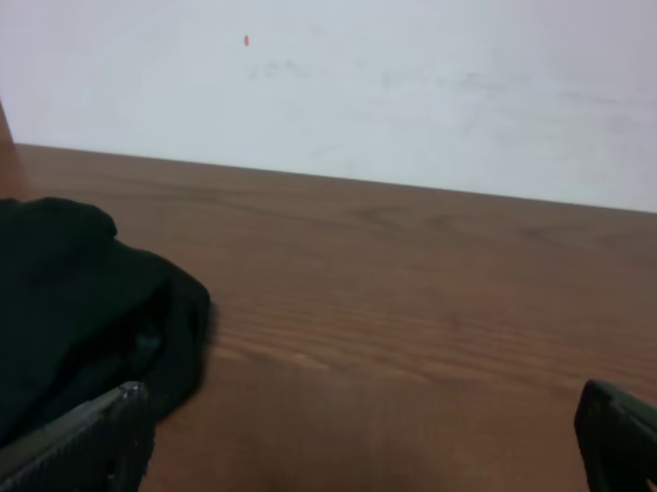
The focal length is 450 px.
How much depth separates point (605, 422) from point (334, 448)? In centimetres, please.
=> 18.6 cm.
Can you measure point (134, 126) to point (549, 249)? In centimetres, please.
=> 55.6 cm.
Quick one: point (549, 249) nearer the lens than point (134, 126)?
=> Yes.
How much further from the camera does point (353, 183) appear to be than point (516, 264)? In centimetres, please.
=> 14.8 cm.
